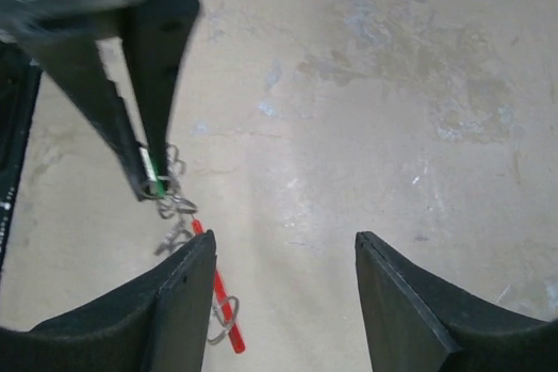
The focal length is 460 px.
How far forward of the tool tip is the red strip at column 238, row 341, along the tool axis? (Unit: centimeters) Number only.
8.2
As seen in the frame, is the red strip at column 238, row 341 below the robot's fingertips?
yes
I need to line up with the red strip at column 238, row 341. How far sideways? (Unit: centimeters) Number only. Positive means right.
-3.9
